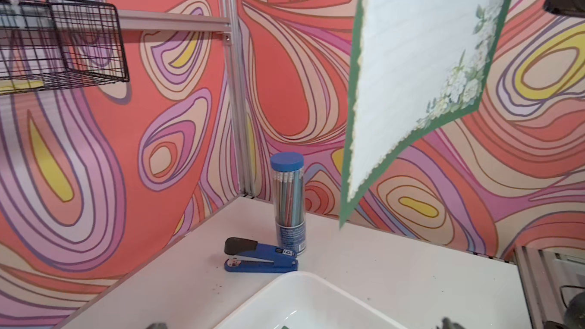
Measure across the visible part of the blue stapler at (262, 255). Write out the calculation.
True size ≈ 14.2 cm
Edges: (226, 254), (295, 256)
Size in pixels = √((295 - 226)² + (256 - 254)²) = 69 px
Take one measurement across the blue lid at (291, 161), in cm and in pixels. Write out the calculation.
True size ≈ 6.5 cm
Edges: (270, 161), (303, 161)
Size in pixels = 303 - 270 = 33 px
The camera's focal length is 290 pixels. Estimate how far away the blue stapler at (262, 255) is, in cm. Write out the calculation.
Depth = focal length × true size / size in pixels = 290 × 14.2 / 69 = 59.7 cm
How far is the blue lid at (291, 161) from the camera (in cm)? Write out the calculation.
Depth = focal length × true size / size in pixels = 290 × 6.5 / 33 = 57.1 cm
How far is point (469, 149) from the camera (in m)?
0.615
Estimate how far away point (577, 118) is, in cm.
51.7
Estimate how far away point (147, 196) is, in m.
0.661
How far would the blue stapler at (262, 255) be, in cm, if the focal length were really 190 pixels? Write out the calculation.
Depth = focal length × true size / size in pixels = 190 × 14.2 / 69 = 39.1 cm
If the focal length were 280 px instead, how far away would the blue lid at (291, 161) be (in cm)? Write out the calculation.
Depth = focal length × true size / size in pixels = 280 × 6.5 / 33 = 55.2 cm
